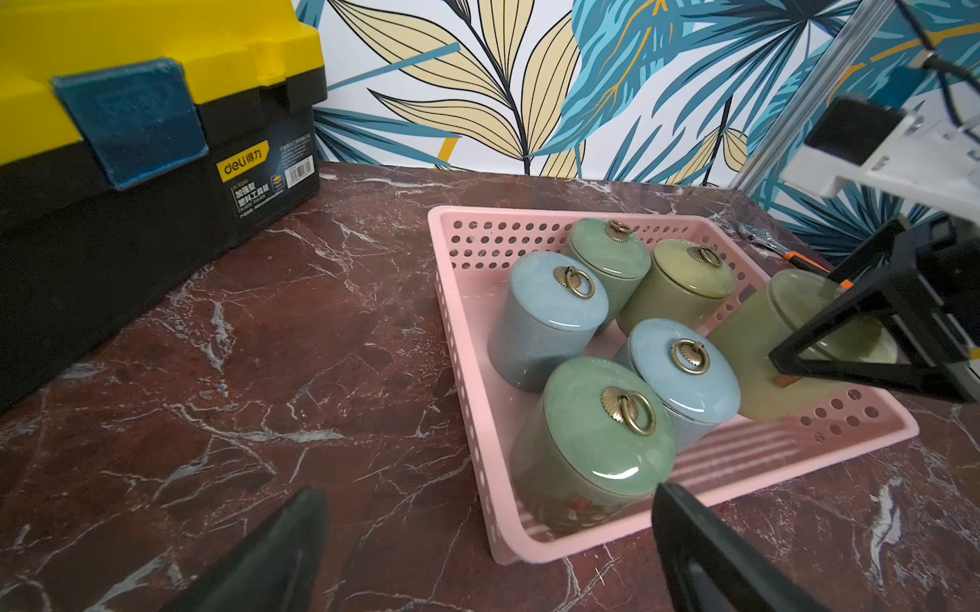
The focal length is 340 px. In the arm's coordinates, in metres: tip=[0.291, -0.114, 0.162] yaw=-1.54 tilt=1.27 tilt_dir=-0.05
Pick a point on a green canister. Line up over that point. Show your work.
Green canister: pixel (593, 453)
Going straight down, the gripper lands at: (426, 592)
Error right in the image: about 0.071 m
Error up in the image: about 0.044 m
Image right, in the arm's axes = (cos(yaw), sin(yaw)) = (cos(-1.54), sin(-1.54)) = (0.031, -1.000)
Image up, in the arm's axes = (-sin(yaw), cos(yaw)) = (1.000, 0.031)
Move = error right * image right + error up * image up = 0.071 * (0.031, -1.000) + 0.044 * (1.000, 0.031) = (0.046, -0.070) m
Target = tip + move = (0.291, -0.114) + (0.046, -0.070) = (0.337, -0.184) m
Distance to move = sqrt(0.046^2 + (-0.070)^2) = 0.084 m
Lined up before the move (within 0.02 m)? 0.084 >= 0.02, so no
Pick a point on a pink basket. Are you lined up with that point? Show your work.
Pink basket: pixel (750, 455)
Going straight down, the gripper lands at: (426, 592)
Error right in the image: about 0.276 m
Error up in the image: about 0.097 m
Image right, in the arm's axes = (cos(yaw), sin(yaw)) = (cos(-1.54), sin(-1.54)) = (0.031, -1.000)
Image up, in the arm's axes = (-sin(yaw), cos(yaw)) = (1.000, 0.031)
Move = error right * image right + error up * image up = 0.276 * (0.031, -1.000) + 0.097 * (1.000, 0.031) = (0.106, -0.273) m
Target = tip + move = (0.291, -0.114) + (0.106, -0.273) = (0.397, -0.387) m
Distance to move = sqrt(0.106^2 + (-0.273)^2) = 0.293 m
Lined up (within 0.02 m)? 0.293 >= 0.02, so no
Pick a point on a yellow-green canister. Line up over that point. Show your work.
Yellow-green canister: pixel (689, 281)
Going straight down, the gripper lands at: (426, 592)
Error right in the image: about 0.198 m
Error up in the image: about 0.198 m
Image right, in the arm's axes = (cos(yaw), sin(yaw)) = (cos(-1.54), sin(-1.54)) = (0.031, -1.000)
Image up, in the arm's axes = (-sin(yaw), cos(yaw)) = (1.000, 0.031)
Move = error right * image right + error up * image up = 0.198 * (0.031, -1.000) + 0.198 * (1.000, 0.031) = (0.204, -0.192) m
Target = tip + move = (0.291, -0.114) + (0.204, -0.192) = (0.495, -0.306) m
Distance to move = sqrt(0.204^2 + (-0.192)^2) = 0.280 m
Lined up before the move (within 0.02 m)? 0.280 >= 0.02, so no
